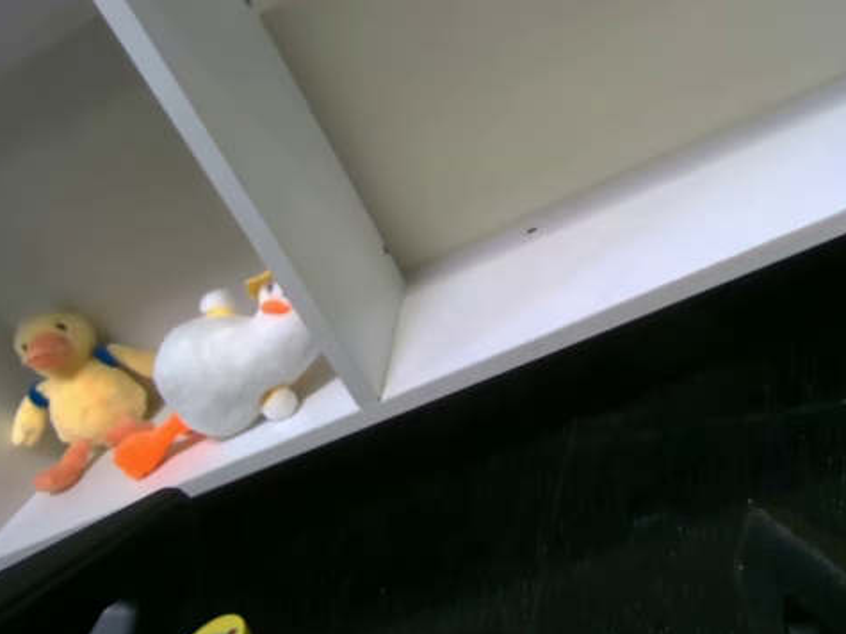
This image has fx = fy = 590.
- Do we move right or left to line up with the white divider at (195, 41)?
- Left.
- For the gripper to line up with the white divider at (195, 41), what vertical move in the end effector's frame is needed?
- Up: 6.1 centimetres.
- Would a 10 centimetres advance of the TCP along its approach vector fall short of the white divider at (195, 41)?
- Yes.
